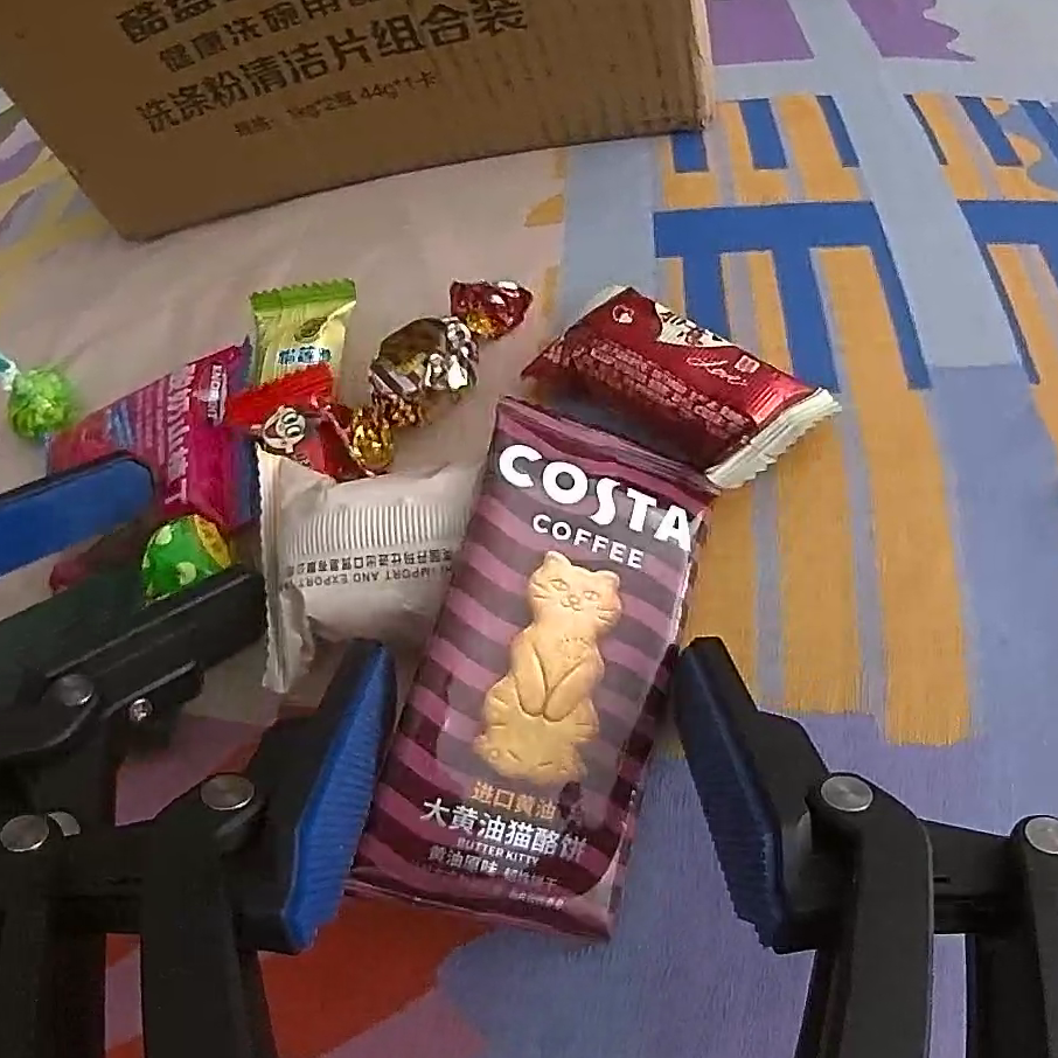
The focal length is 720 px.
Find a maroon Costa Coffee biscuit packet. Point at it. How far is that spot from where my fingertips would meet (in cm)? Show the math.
Where the fingertips would meet: at (541, 659), depth ≈ 12.9 cm
Maroon Costa Coffee biscuit packet: at (508, 792), depth ≈ 10.2 cm
Ahead = object depth - fingertip depth = 10.2 - 12.9 = -2.7 cm
Right of the fingertips ≈ -0.5 cm
Down from the fingertips ≈ 1.4 cm
Distance = sqrt(ahead^2 + right^2 + down^2) = sqrt((-2.7)^2 + (-0.5)^2 + 1.4^2) = 3.1 cm
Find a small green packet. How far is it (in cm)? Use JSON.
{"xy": [300, 324], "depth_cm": 16.9}
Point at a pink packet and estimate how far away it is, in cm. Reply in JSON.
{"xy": [164, 423], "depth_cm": 16.4}
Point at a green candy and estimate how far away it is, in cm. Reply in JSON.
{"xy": [189, 550], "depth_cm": 13.6}
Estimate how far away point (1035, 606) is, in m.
0.108
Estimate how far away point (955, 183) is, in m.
0.161
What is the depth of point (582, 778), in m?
0.104
